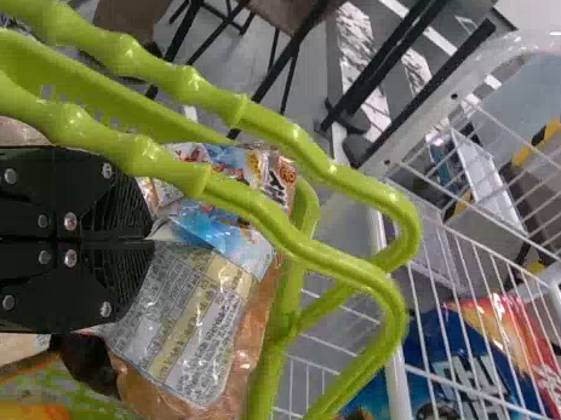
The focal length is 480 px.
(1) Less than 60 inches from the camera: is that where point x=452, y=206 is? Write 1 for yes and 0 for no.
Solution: 0
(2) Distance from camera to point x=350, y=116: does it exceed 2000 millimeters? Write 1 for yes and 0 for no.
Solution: 1
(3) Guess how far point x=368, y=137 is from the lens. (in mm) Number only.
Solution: 2797
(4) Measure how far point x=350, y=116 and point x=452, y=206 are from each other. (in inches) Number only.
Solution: 31.3
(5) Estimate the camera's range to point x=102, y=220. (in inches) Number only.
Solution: 6.0
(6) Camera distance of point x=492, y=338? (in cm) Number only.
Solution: 41.1
